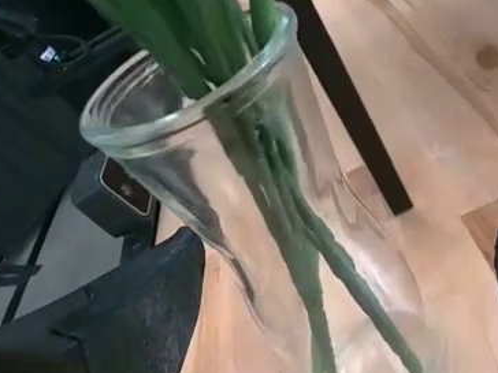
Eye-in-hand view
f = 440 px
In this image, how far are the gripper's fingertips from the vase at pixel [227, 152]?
4.1 centimetres
